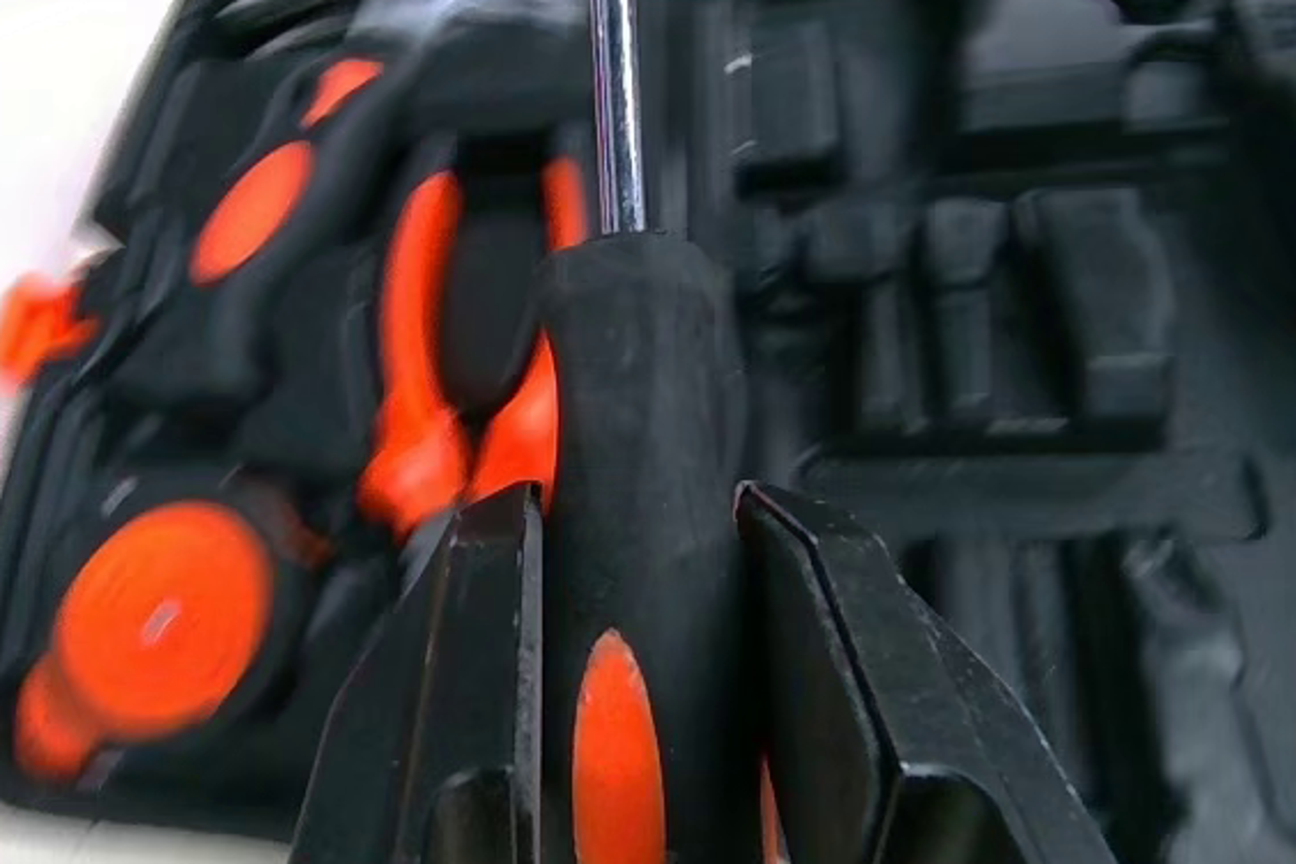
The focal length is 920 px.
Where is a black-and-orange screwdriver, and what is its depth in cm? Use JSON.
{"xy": [628, 674], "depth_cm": 7.6}
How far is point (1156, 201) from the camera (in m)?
0.18
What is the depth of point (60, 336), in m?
0.21
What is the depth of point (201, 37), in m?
0.25
